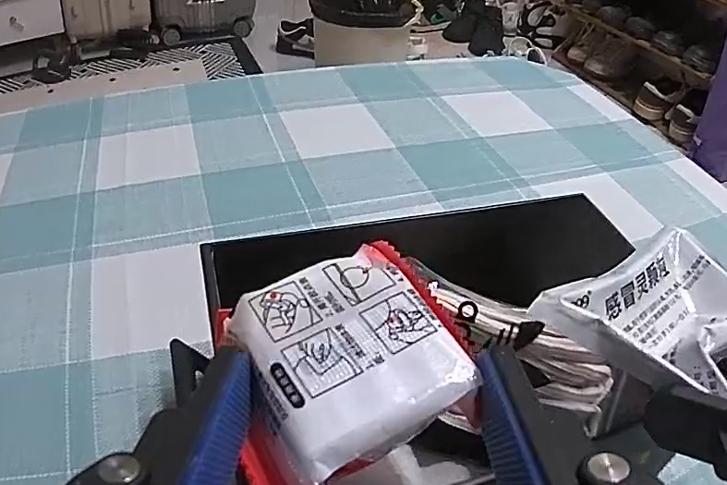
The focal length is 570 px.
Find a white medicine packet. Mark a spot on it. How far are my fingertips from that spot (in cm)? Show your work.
Where the fingertips would meet: at (365, 360), depth ≈ 13.1 cm
White medicine packet: at (357, 363), depth ≈ 11.8 cm
Forward = object depth − fingertip depth = 11.8 − 13.1 = -1.3 cm
Right of the fingertips ≈ -0.2 cm
Down from the fingertips ≈ -0.3 cm
Straight-line distance = √(forward² + right² + down²) = √((-1.3)² + (-0.2)² + (-0.3)²) = 1.3 cm
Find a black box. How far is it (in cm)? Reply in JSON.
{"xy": [515, 250], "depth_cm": 26.1}
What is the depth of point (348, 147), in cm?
42.2
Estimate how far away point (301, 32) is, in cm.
166.6
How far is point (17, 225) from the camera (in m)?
0.320
